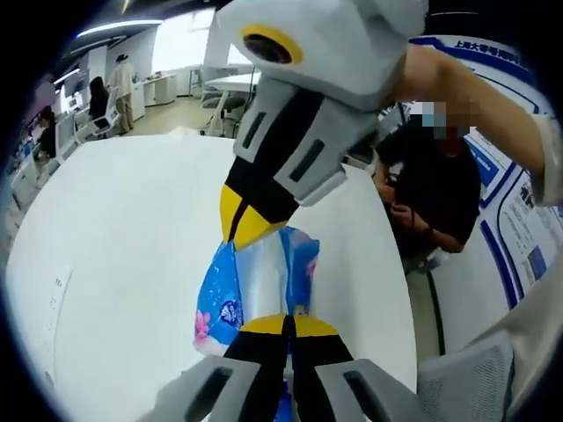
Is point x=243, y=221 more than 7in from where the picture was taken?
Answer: no
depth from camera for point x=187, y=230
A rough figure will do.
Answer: 10in
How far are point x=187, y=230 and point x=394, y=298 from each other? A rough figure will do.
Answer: 13in
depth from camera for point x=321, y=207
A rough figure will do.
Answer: 13in
